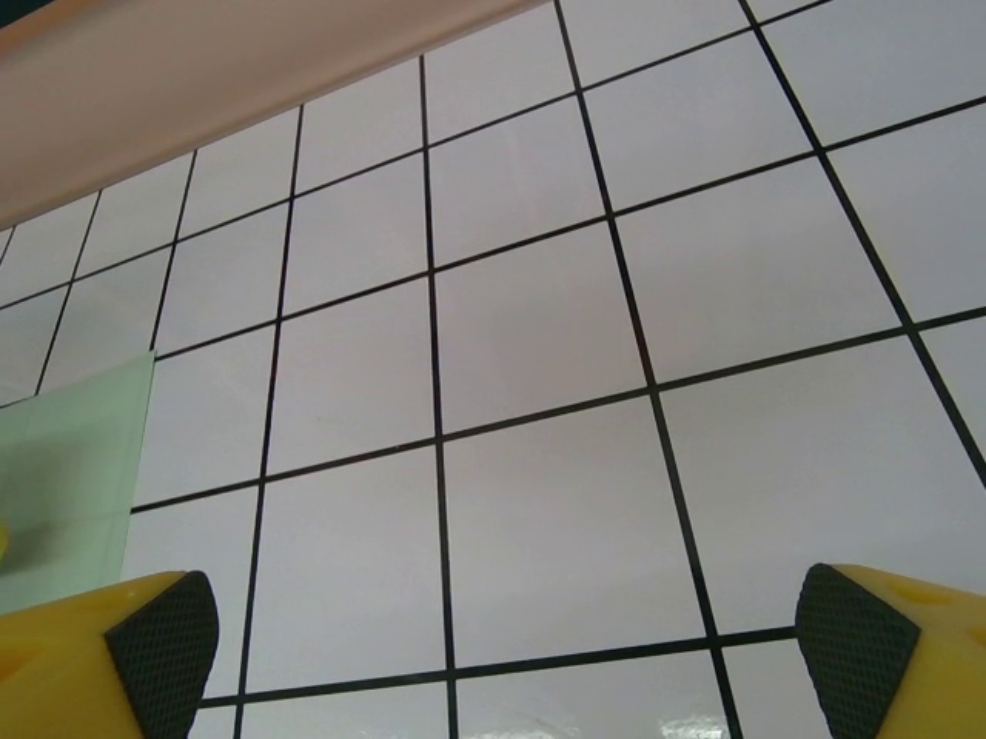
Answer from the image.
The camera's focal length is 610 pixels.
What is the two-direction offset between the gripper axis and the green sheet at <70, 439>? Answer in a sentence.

Move 26.9 centimeters left and 13.3 centimeters down.

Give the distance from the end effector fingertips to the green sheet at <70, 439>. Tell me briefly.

39.2 centimeters from the fingertips.

